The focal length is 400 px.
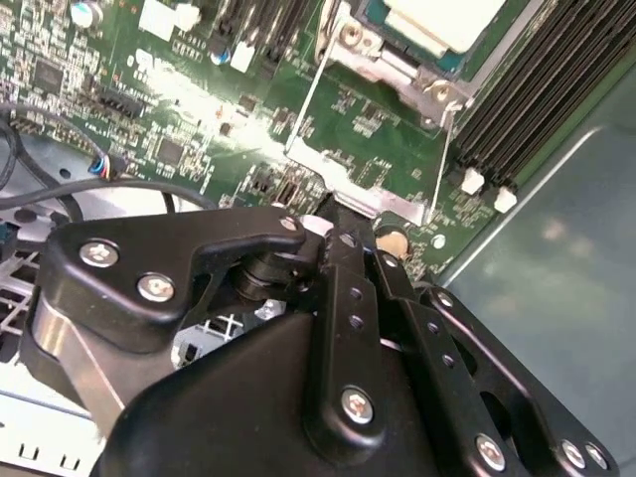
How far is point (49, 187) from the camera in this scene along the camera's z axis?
7.42 inches

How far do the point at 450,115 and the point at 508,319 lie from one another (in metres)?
0.101

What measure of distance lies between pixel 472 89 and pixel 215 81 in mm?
113

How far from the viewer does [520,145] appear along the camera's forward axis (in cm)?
18.7

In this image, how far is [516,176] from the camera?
0.195m

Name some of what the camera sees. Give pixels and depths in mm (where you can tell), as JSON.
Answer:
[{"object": "cpu", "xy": [437, 18], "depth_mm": 152}, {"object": "cover", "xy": [383, 62], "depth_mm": 163}, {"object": "lever", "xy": [350, 191]}]

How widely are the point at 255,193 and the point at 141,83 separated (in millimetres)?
71

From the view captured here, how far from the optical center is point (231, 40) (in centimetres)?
15.2

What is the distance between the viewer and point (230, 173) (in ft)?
0.646

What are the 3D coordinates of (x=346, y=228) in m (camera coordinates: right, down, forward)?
(0.010, -0.003, 0.137)

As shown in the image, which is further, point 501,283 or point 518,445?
point 501,283

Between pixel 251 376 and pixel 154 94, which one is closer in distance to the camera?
pixel 251 376

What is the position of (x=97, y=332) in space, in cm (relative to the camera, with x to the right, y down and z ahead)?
(-3.7, 1.6, 6.6)

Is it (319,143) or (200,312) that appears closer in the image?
(200,312)

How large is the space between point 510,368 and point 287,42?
0.144m

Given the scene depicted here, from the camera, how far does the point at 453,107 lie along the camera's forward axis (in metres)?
0.174

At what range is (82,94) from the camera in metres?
0.175

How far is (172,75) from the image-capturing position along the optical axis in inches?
6.73
